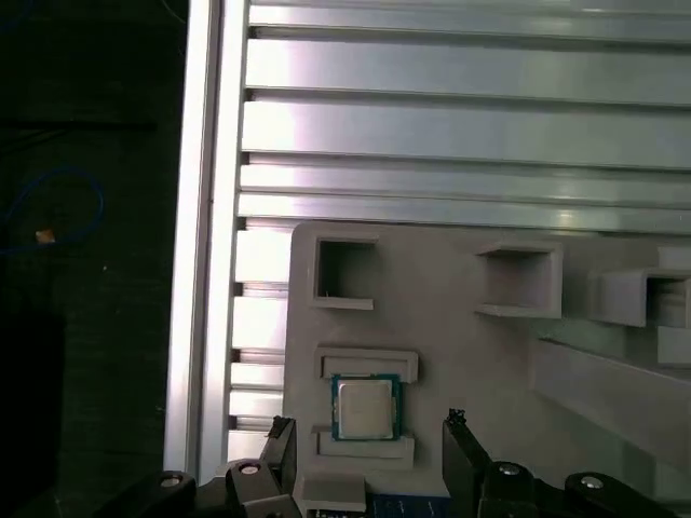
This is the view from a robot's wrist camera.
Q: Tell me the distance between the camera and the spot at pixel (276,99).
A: Looks like 26.6 centimetres.
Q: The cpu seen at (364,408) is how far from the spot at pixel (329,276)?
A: ~7.6 centimetres
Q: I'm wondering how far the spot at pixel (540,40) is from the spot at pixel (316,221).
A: Approximately 18.0 centimetres.
